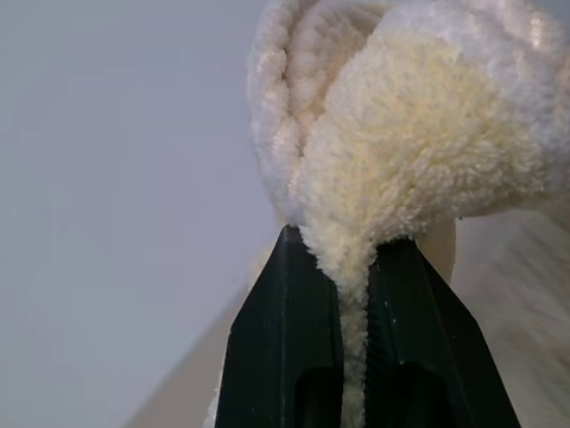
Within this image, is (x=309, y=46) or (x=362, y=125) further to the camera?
(x=309, y=46)

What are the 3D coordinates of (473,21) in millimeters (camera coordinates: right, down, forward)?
(29, -30, 71)

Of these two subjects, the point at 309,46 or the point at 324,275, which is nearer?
the point at 324,275

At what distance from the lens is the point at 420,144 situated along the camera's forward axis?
0.07 metres

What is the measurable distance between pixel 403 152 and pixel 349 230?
14 millimetres

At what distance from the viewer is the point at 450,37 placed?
7.1cm

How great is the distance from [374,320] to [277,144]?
36 millimetres

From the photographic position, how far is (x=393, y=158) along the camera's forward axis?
0.224 feet

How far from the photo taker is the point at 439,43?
0.07m

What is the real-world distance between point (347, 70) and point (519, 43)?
0.03 meters

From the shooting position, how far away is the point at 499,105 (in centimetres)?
6.7

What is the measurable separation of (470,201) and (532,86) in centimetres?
1.9

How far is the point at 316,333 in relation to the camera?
0.207 ft

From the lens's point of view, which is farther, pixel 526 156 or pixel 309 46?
pixel 309 46

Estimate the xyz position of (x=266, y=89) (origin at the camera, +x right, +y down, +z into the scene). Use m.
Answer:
(-0.004, -0.025, 0.094)

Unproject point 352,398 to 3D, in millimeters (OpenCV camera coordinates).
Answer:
(10, 27, 71)

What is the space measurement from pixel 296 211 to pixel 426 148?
0.02 meters

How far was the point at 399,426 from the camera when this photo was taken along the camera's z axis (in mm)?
65

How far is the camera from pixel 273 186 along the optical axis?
8.4 cm

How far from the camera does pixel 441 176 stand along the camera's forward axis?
0.07m
